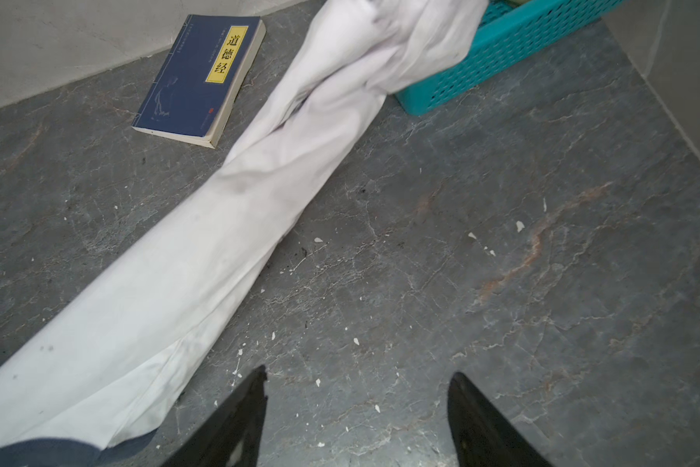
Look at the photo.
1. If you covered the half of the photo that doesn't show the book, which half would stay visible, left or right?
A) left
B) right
A
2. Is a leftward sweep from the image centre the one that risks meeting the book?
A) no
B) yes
B
